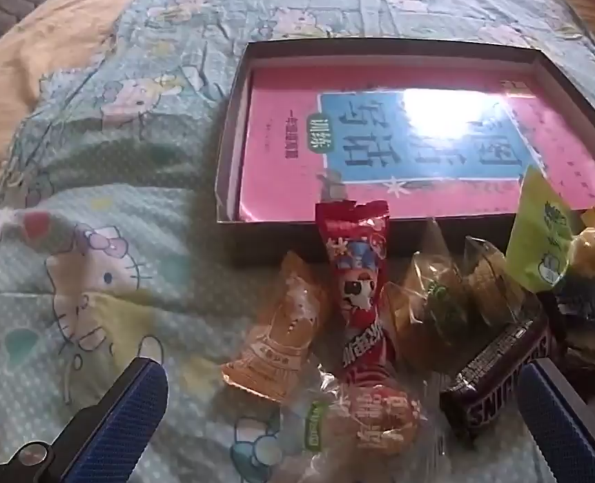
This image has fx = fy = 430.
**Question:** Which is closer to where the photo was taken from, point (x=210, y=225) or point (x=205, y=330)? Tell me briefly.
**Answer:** Closer: point (x=205, y=330)

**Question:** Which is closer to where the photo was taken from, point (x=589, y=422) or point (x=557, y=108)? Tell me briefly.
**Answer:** Closer: point (x=589, y=422)

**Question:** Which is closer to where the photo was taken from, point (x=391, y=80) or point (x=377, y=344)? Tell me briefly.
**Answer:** Closer: point (x=377, y=344)

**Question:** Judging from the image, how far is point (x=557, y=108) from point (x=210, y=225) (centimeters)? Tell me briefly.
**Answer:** About 33 cm, straight-line.

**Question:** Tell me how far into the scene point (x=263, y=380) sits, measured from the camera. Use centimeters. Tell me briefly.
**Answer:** I'd say 19 cm.

